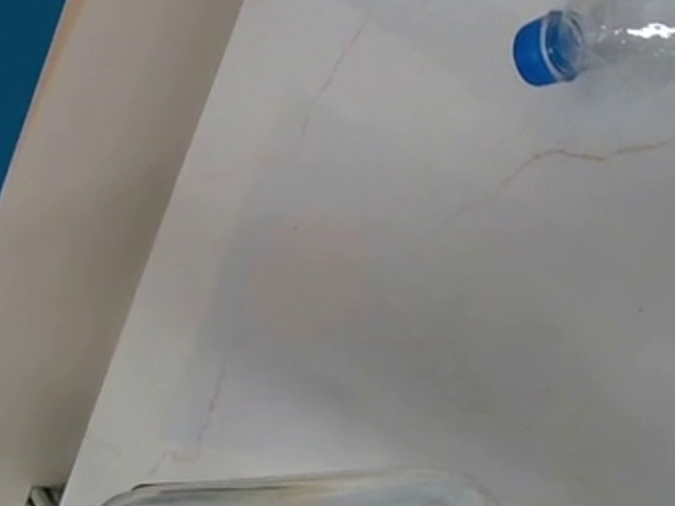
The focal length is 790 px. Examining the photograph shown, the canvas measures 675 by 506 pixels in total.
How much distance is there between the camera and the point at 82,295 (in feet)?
2.52

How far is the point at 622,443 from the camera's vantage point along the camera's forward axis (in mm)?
313

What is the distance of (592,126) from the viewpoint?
0.38m

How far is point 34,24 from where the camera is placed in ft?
2.30

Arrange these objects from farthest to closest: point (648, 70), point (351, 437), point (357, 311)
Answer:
1. point (357, 311)
2. point (351, 437)
3. point (648, 70)

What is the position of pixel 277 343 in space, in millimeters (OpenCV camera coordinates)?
(-40, 61, 519)

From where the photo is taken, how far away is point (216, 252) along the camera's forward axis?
2.046ft

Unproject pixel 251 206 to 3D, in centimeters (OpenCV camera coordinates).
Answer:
(-6.6, -3.5, 60.0)

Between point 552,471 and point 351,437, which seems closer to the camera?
point 552,471

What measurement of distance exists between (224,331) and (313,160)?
0.14m

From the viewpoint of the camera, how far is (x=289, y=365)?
501 mm

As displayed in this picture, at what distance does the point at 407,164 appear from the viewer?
473 millimetres

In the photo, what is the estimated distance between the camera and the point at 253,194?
1.976 ft

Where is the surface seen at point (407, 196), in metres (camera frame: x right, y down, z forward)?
(0.040, -0.032, 0.463)

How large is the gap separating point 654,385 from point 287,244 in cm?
29.0

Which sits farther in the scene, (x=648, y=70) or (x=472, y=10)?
(x=472, y=10)

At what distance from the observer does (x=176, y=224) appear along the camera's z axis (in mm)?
696

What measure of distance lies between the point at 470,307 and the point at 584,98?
11.3 cm

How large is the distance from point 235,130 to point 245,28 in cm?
10.5

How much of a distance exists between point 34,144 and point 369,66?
13.88 inches

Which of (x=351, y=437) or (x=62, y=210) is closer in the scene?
(x=351, y=437)

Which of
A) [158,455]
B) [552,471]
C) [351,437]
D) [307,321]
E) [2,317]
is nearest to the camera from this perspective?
[552,471]

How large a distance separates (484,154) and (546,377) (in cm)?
13.1
